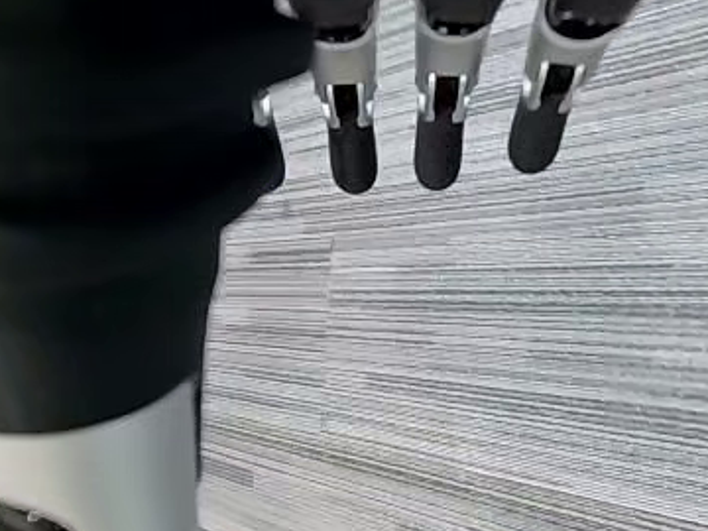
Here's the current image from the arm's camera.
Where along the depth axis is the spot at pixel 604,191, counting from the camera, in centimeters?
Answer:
65.8 centimeters
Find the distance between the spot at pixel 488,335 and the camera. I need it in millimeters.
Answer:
726 millimeters
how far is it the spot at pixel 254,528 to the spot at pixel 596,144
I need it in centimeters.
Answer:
72.9 centimeters
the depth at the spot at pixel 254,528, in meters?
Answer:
0.945 meters
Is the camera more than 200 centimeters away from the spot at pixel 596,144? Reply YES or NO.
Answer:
NO
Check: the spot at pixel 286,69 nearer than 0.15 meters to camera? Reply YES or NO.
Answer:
YES
